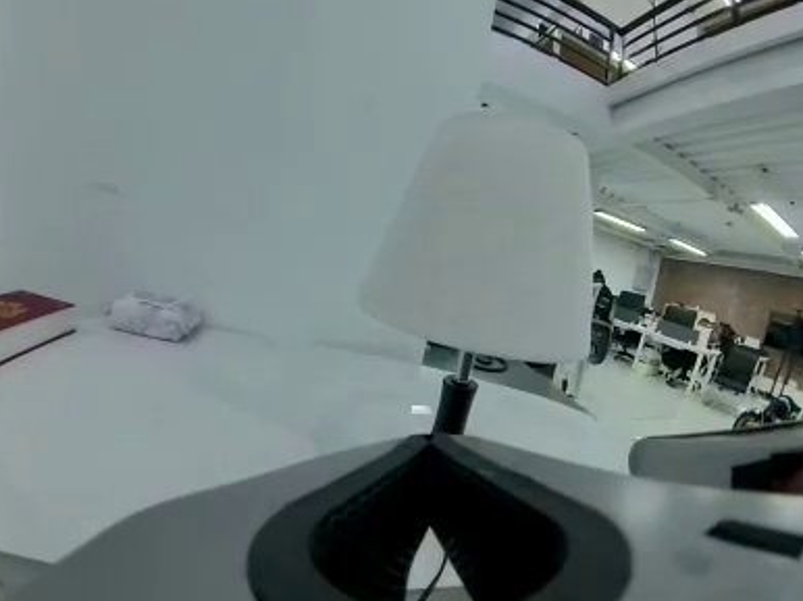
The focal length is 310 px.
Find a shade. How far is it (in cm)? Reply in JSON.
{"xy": [481, 244], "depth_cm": 20.4}
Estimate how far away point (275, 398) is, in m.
0.435
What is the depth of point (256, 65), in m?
0.555
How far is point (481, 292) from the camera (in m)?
0.199
